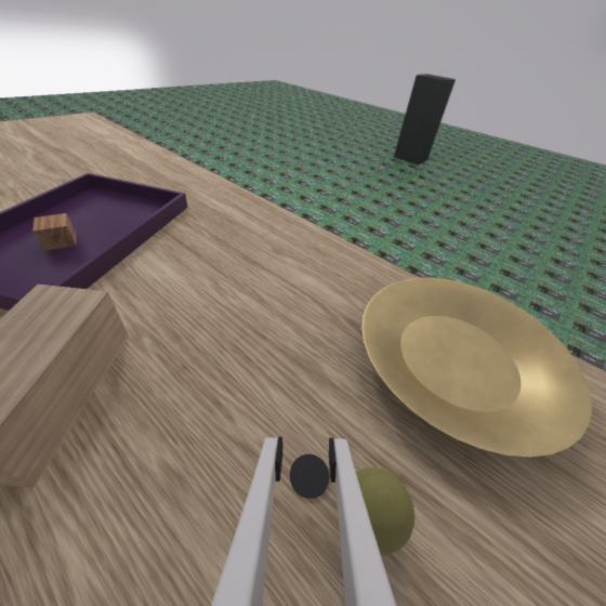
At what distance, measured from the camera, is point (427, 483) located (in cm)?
19.6

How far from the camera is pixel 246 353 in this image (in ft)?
0.85

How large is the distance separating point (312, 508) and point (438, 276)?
144.1 centimetres

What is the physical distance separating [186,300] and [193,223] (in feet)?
0.49

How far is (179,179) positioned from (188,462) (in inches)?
17.71

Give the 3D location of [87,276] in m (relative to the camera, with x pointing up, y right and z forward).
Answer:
(0.026, -0.208, 0.293)

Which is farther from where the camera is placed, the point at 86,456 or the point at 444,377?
the point at 444,377

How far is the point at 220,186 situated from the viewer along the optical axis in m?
0.49

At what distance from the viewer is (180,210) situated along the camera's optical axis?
0.41m

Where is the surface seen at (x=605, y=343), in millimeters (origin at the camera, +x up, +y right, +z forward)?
(-162, 1208, 1214)

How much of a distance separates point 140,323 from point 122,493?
139 millimetres

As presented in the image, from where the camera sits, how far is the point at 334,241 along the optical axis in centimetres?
40.0

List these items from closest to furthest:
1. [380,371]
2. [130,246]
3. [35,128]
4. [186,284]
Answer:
[380,371] < [186,284] < [130,246] < [35,128]

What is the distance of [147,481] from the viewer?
18.4cm

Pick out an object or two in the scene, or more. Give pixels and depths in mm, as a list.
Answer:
- tray (93, 227): 369 mm
- block (50, 372): 179 mm
- ball (386, 508): 150 mm
- plate (476, 367): 264 mm
- coin (308, 476): 191 mm

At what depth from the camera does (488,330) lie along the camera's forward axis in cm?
29.6

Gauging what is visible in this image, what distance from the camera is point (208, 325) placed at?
277 mm

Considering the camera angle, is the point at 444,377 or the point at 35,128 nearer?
the point at 444,377
